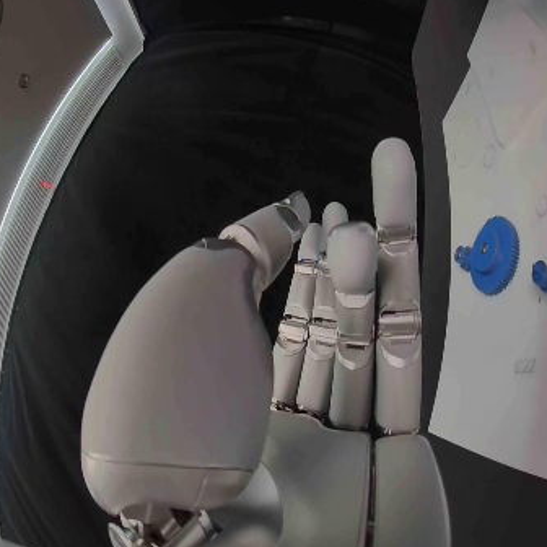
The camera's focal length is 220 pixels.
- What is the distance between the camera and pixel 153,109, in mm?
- I'd estimate 782 millimetres.
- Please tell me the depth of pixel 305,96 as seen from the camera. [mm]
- 622 millimetres, roughly.
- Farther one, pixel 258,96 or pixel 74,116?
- Pixel 74,116.
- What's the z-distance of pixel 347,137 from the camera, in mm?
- 561 millimetres from the camera.
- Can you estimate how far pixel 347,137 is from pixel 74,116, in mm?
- Somewhere around 1522 millimetres.
